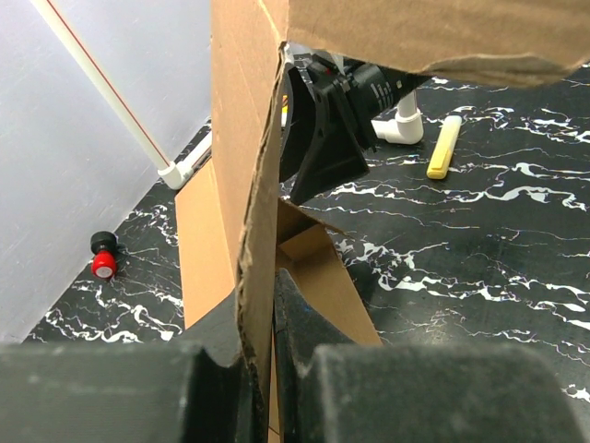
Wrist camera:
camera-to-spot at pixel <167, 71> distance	76.5 cm
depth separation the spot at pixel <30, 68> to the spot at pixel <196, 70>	25.9 cm
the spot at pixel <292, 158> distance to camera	42.4 cm
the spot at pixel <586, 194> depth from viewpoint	44.1 cm
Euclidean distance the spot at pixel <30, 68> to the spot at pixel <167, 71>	25.3 cm
